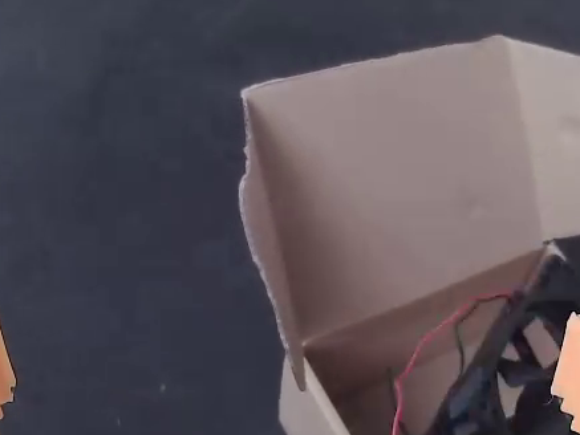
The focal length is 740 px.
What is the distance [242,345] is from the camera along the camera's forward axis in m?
0.461

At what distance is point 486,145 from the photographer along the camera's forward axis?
15.52 inches

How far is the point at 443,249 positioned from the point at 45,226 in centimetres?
28.7

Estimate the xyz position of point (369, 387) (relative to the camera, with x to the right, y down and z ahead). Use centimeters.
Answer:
(4.9, 10.6, 44.3)

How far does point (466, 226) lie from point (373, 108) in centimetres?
8.6

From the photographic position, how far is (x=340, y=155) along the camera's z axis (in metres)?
0.360

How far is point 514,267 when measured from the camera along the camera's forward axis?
1.367 feet

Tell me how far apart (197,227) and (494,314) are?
21.6cm

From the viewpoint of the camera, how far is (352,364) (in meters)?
0.404

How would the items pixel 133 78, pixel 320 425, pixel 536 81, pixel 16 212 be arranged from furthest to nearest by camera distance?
pixel 133 78 > pixel 16 212 > pixel 536 81 > pixel 320 425

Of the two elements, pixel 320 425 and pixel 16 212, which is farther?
pixel 16 212

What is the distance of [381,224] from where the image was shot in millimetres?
372

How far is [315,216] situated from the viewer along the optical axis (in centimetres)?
35.7

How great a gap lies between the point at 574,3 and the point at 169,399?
2.224 feet

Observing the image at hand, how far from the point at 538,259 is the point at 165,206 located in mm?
267

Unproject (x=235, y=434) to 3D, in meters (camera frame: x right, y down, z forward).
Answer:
(-0.032, 0.129, 0.419)

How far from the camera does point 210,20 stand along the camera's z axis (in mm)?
693

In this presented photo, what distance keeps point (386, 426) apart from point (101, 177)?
0.926 ft

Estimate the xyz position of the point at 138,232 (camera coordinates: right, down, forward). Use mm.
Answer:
(-107, 11, 513)

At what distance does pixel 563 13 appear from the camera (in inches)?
30.80

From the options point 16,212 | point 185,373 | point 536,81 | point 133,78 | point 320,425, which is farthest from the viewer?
point 133,78

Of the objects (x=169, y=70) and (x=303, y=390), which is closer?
(x=303, y=390)

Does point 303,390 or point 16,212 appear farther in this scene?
point 16,212
